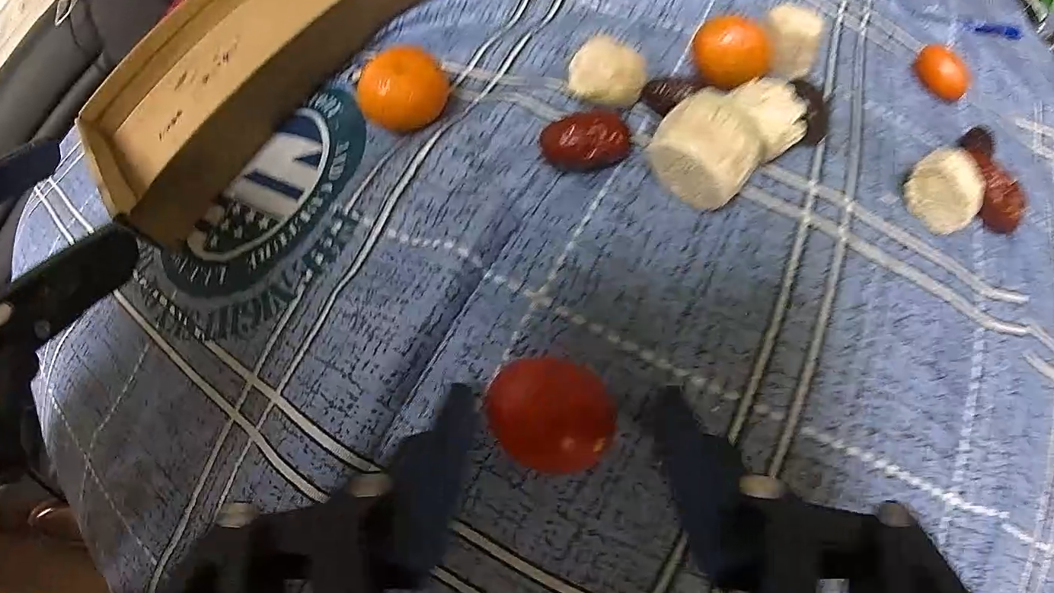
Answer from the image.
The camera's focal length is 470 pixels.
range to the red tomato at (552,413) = 10.3 cm.
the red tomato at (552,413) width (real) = 3.2 cm.
